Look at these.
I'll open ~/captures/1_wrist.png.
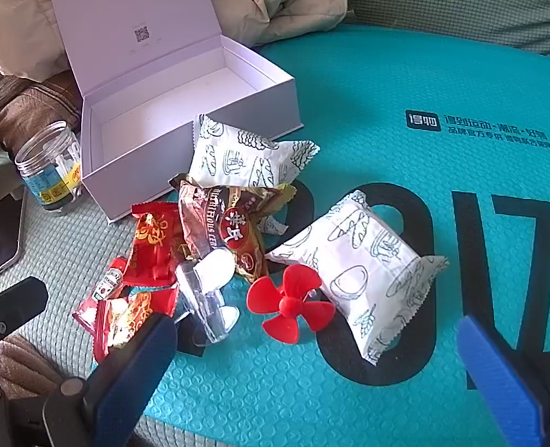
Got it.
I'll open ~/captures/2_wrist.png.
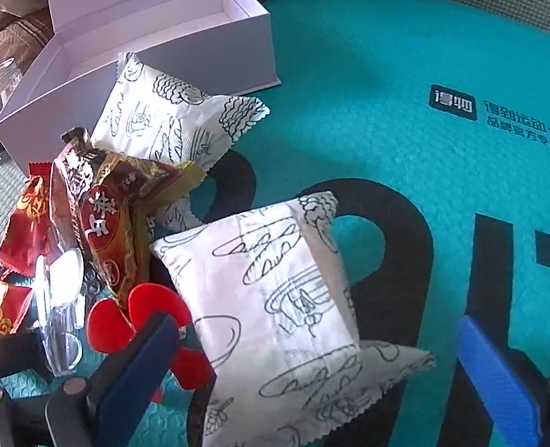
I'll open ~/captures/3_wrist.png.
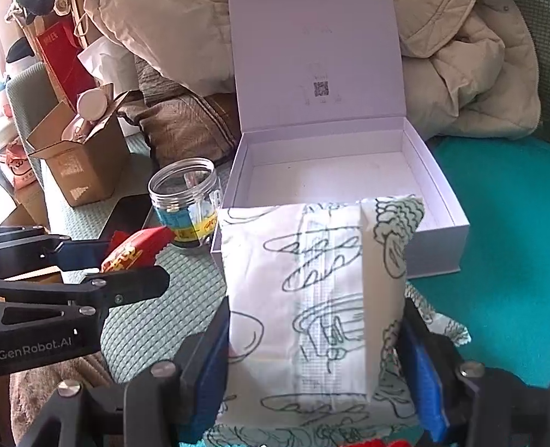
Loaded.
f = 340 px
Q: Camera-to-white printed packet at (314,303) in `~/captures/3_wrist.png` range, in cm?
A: 9.8 centimetres
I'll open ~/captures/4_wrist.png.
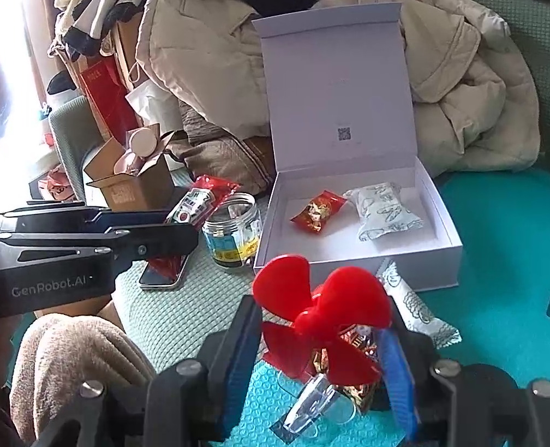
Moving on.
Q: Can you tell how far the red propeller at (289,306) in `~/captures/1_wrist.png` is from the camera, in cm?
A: 20.3 centimetres
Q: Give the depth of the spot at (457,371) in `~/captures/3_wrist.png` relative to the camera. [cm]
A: 7.2 centimetres
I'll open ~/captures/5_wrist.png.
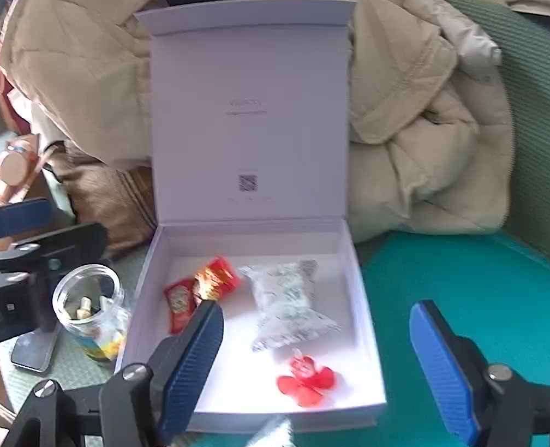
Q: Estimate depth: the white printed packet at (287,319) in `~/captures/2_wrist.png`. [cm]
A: 9.9 centimetres
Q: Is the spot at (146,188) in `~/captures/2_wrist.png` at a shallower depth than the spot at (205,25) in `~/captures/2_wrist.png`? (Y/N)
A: Y
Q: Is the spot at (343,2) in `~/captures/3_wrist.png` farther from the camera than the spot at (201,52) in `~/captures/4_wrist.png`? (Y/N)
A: N
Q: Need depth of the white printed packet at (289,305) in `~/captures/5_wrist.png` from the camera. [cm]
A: 31.2 centimetres
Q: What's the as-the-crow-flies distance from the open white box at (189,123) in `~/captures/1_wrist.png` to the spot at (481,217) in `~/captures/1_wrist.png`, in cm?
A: 26.9 centimetres
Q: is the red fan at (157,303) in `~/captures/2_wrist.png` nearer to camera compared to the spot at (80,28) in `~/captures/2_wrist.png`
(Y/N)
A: Y
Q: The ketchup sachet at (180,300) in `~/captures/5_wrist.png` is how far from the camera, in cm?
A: 35.7 centimetres
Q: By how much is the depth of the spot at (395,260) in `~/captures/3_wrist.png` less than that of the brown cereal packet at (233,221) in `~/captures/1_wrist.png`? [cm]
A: 11.5 centimetres
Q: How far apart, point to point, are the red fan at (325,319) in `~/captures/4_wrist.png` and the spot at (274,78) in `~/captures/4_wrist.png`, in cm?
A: 47.3 centimetres
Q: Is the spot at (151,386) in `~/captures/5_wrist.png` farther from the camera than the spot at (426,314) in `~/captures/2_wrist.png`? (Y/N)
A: N
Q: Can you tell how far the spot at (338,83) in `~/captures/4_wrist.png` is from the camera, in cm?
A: 48.1 centimetres
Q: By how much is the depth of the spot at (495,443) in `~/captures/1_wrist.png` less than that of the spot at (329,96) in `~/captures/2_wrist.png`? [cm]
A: 9.3 centimetres
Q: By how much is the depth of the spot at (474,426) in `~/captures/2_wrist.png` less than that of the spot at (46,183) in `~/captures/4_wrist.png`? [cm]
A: 109.0 centimetres
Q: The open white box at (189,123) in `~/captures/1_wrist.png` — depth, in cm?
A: 28.5 centimetres
